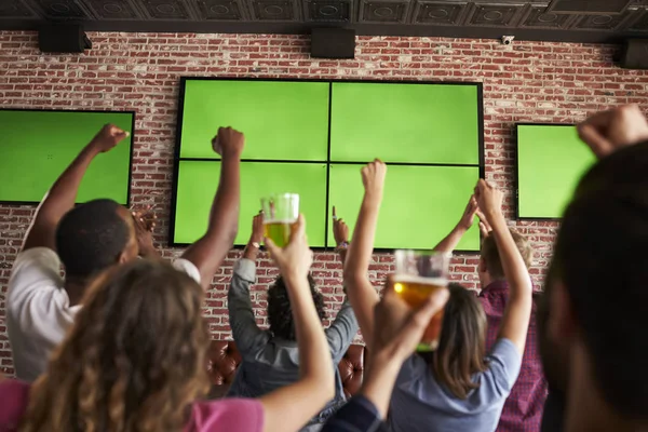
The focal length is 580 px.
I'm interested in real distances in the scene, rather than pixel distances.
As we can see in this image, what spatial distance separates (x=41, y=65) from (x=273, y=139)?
222 centimetres

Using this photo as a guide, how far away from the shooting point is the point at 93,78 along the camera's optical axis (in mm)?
5133

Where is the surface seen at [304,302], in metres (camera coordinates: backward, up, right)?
(-1.06, -0.16, -0.04)

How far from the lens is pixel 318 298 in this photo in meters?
2.47

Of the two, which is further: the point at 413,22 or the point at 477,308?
the point at 413,22

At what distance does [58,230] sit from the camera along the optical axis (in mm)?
1384

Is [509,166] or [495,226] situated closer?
[495,226]

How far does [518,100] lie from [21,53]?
14.6ft

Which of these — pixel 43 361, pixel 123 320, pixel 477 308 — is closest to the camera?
pixel 123 320

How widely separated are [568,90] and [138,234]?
4244mm

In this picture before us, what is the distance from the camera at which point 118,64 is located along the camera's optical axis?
5148 mm

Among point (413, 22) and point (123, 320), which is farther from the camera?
point (413, 22)

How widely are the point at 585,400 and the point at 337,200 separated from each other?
14.1 feet

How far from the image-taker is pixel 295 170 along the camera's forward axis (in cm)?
488

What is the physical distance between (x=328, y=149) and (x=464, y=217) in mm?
2512

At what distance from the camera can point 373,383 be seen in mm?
834

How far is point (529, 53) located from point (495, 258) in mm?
3253

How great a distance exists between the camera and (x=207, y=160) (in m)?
4.94

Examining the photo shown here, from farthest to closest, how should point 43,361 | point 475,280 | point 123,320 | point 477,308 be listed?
point 475,280
point 477,308
point 43,361
point 123,320

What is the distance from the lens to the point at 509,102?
16.6 ft

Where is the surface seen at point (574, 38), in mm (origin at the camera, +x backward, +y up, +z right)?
(-5098, 1560, 2195)

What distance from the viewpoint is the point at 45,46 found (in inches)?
200

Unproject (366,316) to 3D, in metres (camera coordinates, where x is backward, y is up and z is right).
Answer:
(-1.33, -0.23, 0.10)
